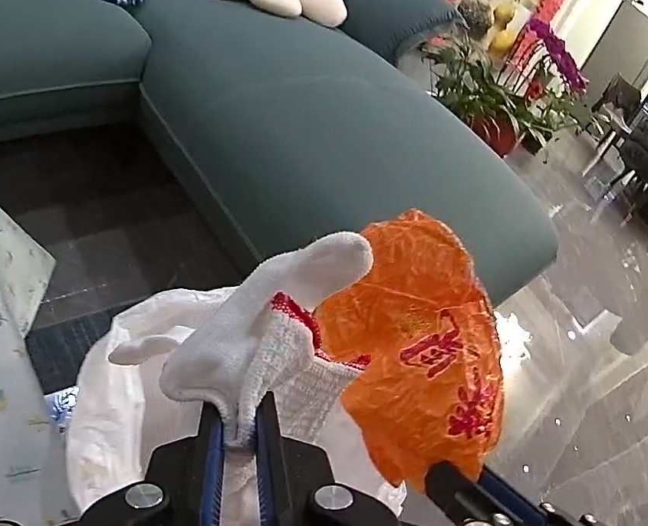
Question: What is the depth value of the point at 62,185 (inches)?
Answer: 39.0 in

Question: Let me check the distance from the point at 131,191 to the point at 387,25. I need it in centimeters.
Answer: 90.4 cm

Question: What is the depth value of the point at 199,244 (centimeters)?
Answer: 105.5 cm

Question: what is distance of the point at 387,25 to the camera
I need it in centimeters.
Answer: 131.5 cm

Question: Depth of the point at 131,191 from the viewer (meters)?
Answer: 1.075 m

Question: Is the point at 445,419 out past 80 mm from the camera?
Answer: Yes

